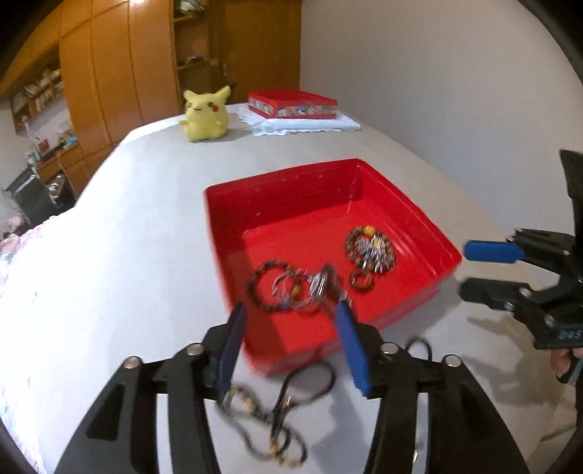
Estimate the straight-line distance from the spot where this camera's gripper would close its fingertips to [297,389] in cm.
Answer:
10.8

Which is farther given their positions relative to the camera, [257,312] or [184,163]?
[184,163]

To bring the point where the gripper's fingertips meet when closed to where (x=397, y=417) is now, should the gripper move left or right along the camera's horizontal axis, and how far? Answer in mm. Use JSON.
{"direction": "right", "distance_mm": 29}

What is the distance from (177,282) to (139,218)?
0.179 m

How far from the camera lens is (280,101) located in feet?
1.826

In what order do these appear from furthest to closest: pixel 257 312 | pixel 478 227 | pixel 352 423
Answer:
pixel 478 227 → pixel 257 312 → pixel 352 423

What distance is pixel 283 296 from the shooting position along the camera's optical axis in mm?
242

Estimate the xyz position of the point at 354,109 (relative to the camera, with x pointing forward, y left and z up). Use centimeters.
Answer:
(144.5, -49.0, 107.9)

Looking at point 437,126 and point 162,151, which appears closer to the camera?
point 162,151

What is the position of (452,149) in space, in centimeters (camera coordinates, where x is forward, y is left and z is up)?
(81.2, -79.0, 48.6)

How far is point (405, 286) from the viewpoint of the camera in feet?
0.836

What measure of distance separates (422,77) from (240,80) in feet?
6.512

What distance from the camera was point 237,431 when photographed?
0.146 m

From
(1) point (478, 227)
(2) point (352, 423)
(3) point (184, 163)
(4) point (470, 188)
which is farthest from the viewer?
(4) point (470, 188)

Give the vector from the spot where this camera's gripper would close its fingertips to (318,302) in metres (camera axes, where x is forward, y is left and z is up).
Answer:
(0.095, -0.028, -0.022)

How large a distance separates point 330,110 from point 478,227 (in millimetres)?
580

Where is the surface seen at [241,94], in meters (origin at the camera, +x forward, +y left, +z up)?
(2.075, 0.578, 1.752)

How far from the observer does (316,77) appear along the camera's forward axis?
1767 millimetres

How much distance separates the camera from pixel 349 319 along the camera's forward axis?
9.8 cm

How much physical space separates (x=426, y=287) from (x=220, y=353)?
186mm

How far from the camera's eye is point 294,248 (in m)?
0.294

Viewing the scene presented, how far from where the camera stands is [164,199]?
0.362 meters

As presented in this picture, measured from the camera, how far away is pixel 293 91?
2.356 feet

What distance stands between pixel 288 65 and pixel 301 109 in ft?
7.133

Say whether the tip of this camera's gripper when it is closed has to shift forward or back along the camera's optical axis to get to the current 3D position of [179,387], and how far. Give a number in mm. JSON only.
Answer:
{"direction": "back", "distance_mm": 75}

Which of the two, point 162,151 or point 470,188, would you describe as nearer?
point 162,151

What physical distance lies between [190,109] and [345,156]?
16.52 inches
